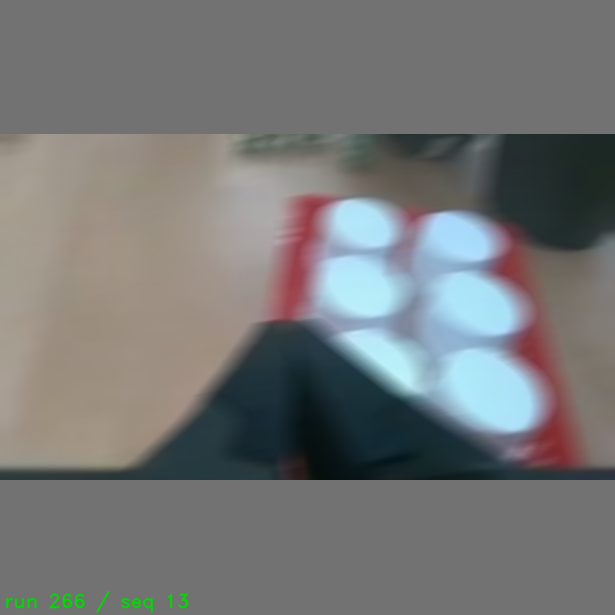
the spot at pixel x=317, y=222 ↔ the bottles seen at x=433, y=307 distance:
8.6cm
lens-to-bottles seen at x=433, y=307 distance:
25.0cm
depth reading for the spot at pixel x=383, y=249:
26.7cm
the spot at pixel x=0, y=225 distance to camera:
34.1cm
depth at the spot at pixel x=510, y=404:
21.5cm
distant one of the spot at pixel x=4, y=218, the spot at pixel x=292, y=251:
the spot at pixel x=4, y=218
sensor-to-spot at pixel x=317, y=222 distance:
30.7cm
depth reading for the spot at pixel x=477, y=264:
26.8cm
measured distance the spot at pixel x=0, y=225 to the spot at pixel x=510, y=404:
29.8cm
